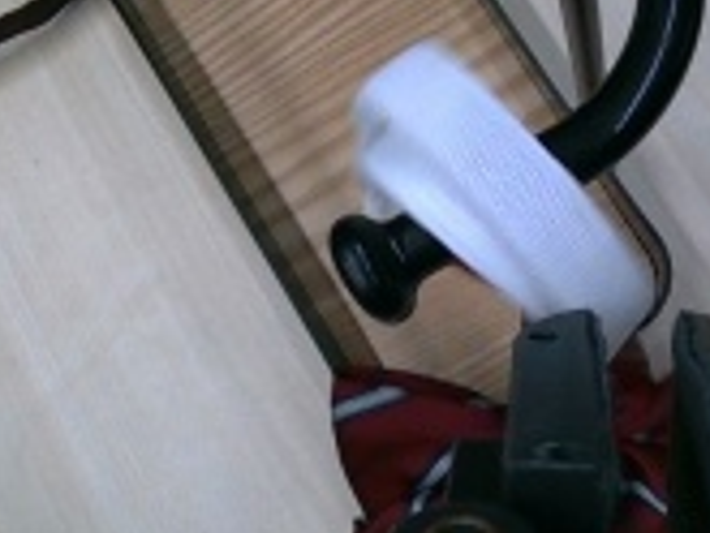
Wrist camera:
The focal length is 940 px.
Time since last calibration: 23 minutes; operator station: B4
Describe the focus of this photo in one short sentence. The photo is soft and somewhat blurry, with little fine detail.
how far is it pixel (x=337, y=401) to the point seen at (x=415, y=436)
(Unit: cm) Return JSON. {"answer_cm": 2.2}
Please report how much more distance separates the camera from pixel (x=58, y=358) than from pixel (x=337, y=401). (Unit: cm) Return JSON. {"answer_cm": 8.4}
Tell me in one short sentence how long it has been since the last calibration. It has been 23 minutes since the last calibration.
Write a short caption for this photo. White band around a curved black handle
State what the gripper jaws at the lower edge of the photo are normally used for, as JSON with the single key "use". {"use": "grasping and holding objects"}
Which of the point seen at (x=415, y=436) or pixel (x=316, y=298) is the shorter distance from the camera? Return JSON. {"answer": "point seen at (x=415, y=436)"}
